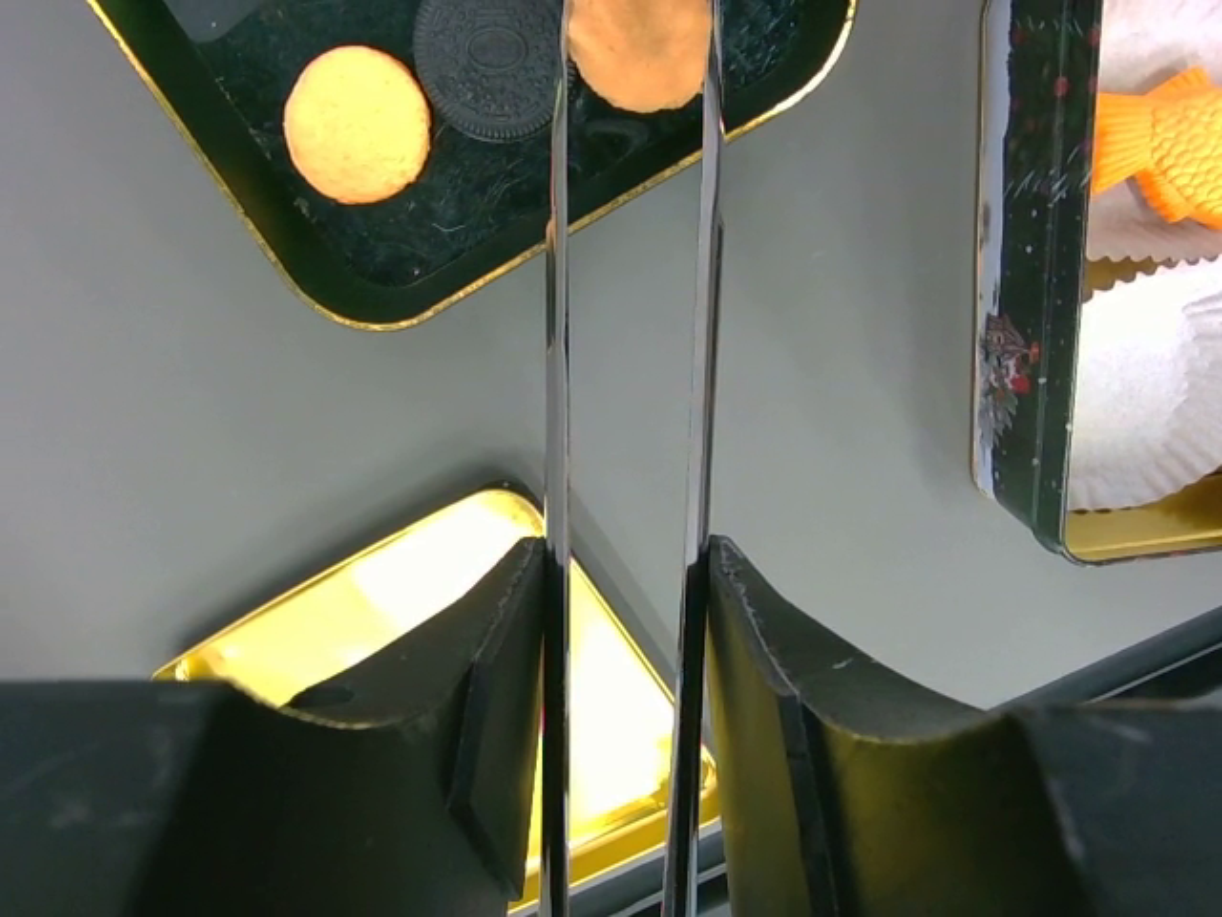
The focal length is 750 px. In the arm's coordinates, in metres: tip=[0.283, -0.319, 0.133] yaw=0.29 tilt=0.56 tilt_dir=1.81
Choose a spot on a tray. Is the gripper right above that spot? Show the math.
Tray: pixel (384, 266)
Where the gripper would land: (618, 411)
Gap right in the picture: about -0.075 m
Gap up in the picture: about 0.050 m
Picture right, in the arm's axes = (cos(yaw), sin(yaw)) = (cos(0.29), sin(0.29)) = (0.958, 0.286)
Picture up, in the arm's axes = (-sin(yaw), cos(yaw)) = (-0.286, 0.958)
Move = gap right * picture right + gap up * picture up = -0.075 * (0.958, 0.286) + 0.050 * (-0.286, 0.958) = (-0.086, 0.026) m
Goal = tip + move = (0.283, -0.319) + (-0.086, 0.026) = (0.197, -0.293) m
Distance to move = sqrt((-0.086)^2 + 0.026^2) = 0.090 m
Lined up (within 0.02 m)? 0.090 >= 0.02, so no
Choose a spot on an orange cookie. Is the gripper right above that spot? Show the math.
Orange cookie: pixel (354, 109)
Where the gripper would land: (618, 411)
Gap right in the picture: about -0.076 m
Gap up in the picture: about 0.095 m
Picture right, in the arm's axes = (cos(yaw), sin(yaw)) = (cos(0.29), sin(0.29)) = (0.958, 0.286)
Picture up, in the arm's axes = (-sin(yaw), cos(yaw)) = (-0.286, 0.958)
Move = gap right * picture right + gap up * picture up = -0.076 * (0.958, 0.286) + 0.095 * (-0.286, 0.958) = (-0.100, 0.069) m
Goal = tip + move = (0.283, -0.319) + (-0.100, 0.069) = (0.183, -0.250) m
Distance to move = sqrt((-0.100)^2 + 0.069^2) = 0.121 m
Lined up (within 0.02 m)? 0.121 >= 0.02, so no
